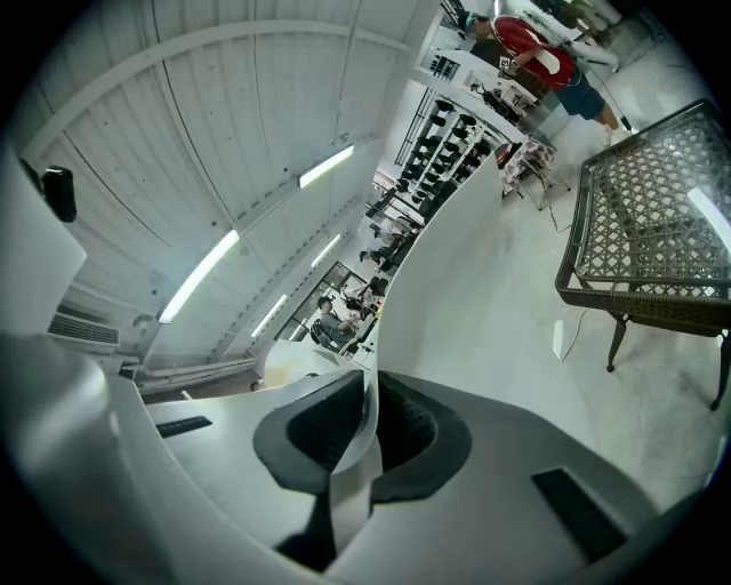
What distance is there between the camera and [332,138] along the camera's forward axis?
2317 mm

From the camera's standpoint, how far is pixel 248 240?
2290 mm

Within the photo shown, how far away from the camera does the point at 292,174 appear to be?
220.5 cm

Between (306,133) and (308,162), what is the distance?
51.9 centimetres

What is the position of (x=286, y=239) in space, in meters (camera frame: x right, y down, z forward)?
(-1.624, -0.960, 3.237)

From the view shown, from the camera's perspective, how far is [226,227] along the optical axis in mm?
1775

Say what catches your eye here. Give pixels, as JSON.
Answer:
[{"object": "white tablecloth", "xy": [457, 287]}]

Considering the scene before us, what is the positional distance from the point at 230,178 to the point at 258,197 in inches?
21.96

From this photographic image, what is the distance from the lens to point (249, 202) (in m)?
1.870

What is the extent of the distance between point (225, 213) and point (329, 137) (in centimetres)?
195.9

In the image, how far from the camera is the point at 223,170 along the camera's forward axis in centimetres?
125.0

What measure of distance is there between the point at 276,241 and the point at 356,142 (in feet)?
8.439

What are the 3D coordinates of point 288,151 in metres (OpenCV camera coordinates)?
(-1.030, -1.785, 1.815)

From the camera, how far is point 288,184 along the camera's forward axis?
7.197ft

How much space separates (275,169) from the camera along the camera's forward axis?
1.870 m
